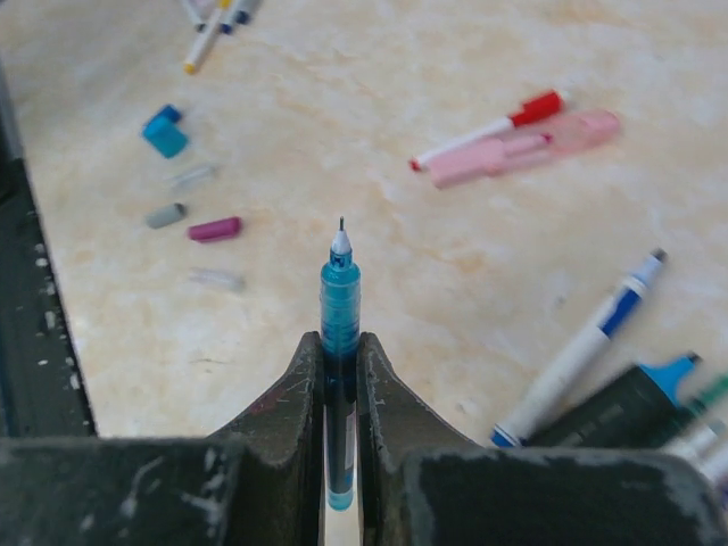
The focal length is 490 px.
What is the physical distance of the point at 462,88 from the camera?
360 millimetres

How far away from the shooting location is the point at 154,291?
37.5cm

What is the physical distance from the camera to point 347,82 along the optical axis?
396 mm

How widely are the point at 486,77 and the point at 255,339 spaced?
0.814 feet

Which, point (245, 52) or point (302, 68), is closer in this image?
point (302, 68)

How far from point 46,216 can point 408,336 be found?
0.363 meters

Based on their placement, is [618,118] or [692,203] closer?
[692,203]

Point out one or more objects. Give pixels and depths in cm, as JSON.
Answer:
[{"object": "teal pen", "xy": [339, 300], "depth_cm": 11.6}]

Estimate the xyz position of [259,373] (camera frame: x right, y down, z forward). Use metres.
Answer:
(-0.068, 0.066, 0.322)

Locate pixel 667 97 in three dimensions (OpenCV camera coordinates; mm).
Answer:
(191, -111, 310)

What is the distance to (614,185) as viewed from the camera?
0.299 metres

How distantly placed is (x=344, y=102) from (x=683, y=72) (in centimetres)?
23.2

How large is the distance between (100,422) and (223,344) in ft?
0.350

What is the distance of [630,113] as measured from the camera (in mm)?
314

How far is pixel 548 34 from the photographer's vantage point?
0.355 meters

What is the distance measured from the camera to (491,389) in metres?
0.276

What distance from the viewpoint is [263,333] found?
0.332 m

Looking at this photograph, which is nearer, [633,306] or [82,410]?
[633,306]
